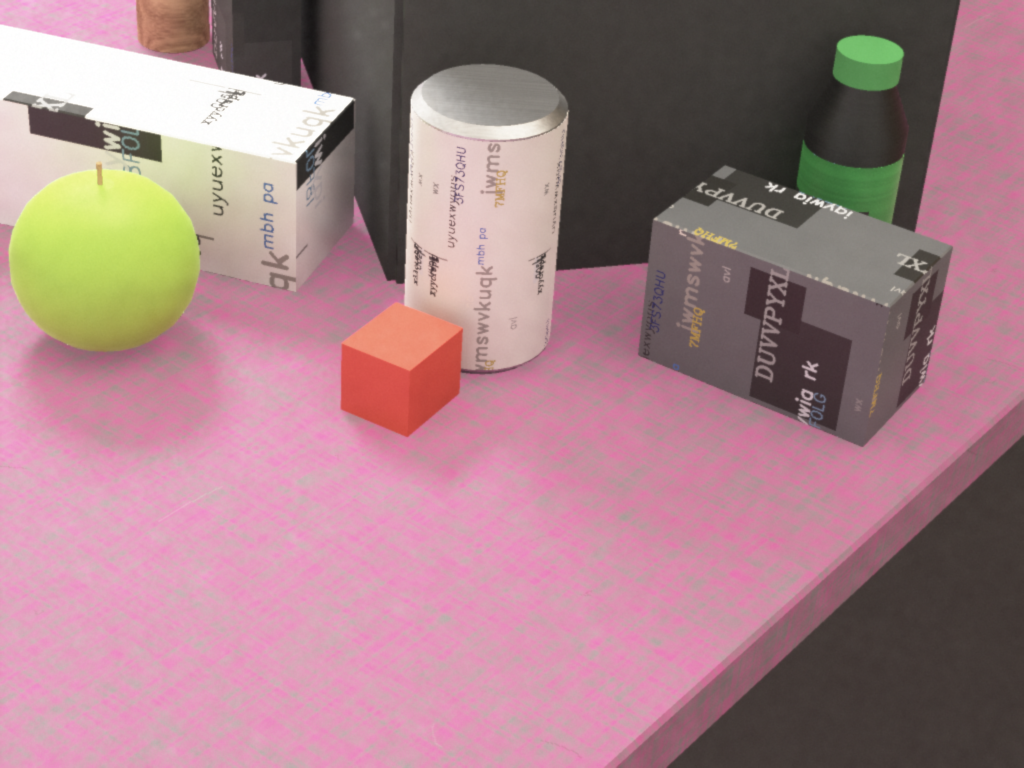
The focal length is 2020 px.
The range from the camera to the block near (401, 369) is 33 in.
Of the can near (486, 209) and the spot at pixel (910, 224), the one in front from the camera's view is the can near (486, 209).
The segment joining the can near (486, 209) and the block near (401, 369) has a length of 3 in.
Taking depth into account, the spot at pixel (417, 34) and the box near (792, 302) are 8 in apart.
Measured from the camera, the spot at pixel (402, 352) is 33 in away.
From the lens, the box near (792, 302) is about 33 in away.
